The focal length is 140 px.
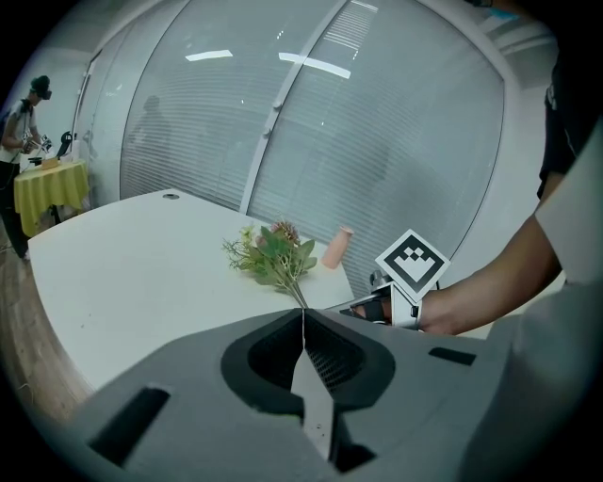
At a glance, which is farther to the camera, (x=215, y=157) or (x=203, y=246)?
(x=215, y=157)

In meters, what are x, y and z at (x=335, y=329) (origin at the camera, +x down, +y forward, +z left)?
(0.051, 0.072, -0.020)

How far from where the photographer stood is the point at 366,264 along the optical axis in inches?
24.18

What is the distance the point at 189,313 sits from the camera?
0.161 meters

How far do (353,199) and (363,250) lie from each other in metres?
0.229

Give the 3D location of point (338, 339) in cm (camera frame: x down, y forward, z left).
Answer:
(5.4, 6.7, -2.0)

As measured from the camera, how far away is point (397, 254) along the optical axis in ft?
0.440

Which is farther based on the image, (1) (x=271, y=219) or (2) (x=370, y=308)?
(1) (x=271, y=219)

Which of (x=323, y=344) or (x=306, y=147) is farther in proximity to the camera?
(x=306, y=147)

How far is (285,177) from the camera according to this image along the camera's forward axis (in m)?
0.500

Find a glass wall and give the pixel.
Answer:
(378,141)

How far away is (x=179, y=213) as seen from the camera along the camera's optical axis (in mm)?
371

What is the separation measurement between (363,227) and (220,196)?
0.611m

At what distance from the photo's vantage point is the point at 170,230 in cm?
28.9

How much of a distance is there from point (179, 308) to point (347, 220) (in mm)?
558

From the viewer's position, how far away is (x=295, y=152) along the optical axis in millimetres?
462

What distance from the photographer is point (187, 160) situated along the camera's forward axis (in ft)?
1.584

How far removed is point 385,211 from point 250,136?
597mm
